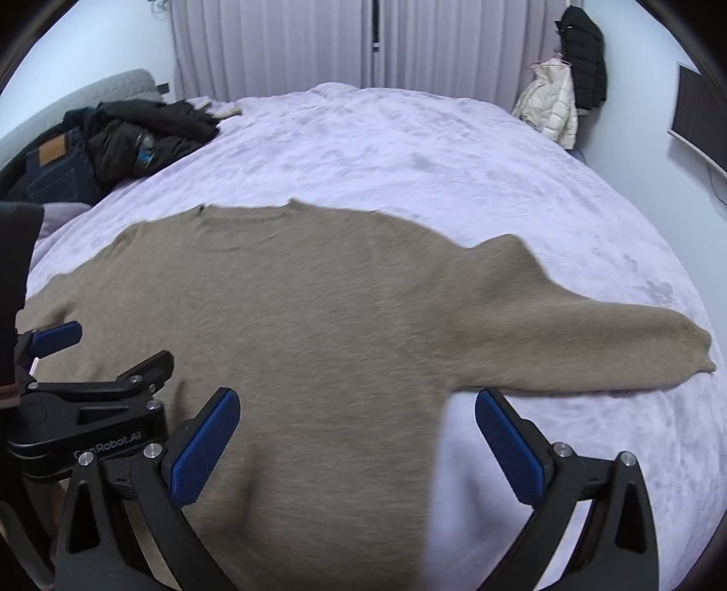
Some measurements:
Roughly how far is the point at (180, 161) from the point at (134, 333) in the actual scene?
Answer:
0.537 meters.
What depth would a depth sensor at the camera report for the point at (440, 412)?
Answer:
0.151 meters.
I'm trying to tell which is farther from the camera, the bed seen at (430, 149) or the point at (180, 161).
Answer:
The point at (180, 161).
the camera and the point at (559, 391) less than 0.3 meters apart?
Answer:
Yes.
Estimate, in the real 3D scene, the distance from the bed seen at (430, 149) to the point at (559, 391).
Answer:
0.432 meters.
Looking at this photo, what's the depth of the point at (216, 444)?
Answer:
0.082 meters.
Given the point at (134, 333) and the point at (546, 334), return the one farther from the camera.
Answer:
The point at (134, 333).
